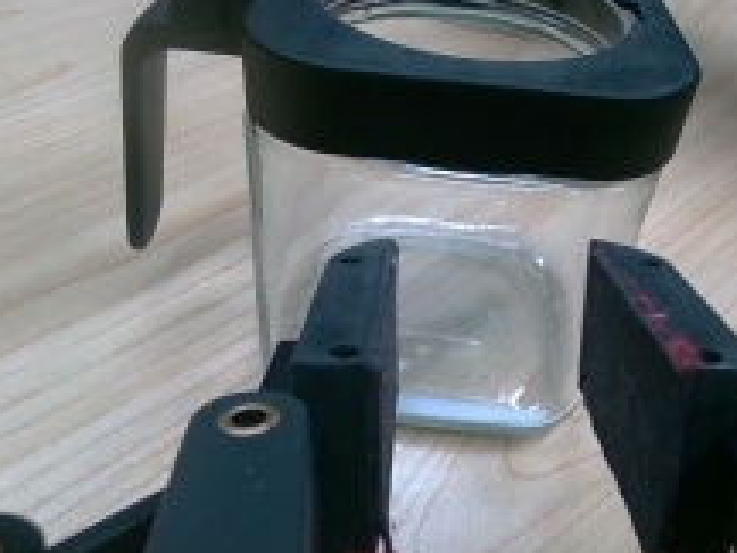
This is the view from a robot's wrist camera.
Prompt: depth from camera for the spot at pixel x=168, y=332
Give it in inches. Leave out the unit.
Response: 7.0

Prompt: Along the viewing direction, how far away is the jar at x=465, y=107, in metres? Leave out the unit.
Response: 0.106

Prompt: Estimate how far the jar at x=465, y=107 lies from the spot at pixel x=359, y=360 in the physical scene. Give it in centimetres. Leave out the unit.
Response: 4.8

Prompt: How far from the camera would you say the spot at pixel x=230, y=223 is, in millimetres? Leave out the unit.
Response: 212

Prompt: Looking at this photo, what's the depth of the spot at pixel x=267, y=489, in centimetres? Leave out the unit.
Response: 6.2

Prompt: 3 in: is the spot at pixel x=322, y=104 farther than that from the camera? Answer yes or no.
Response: Yes.

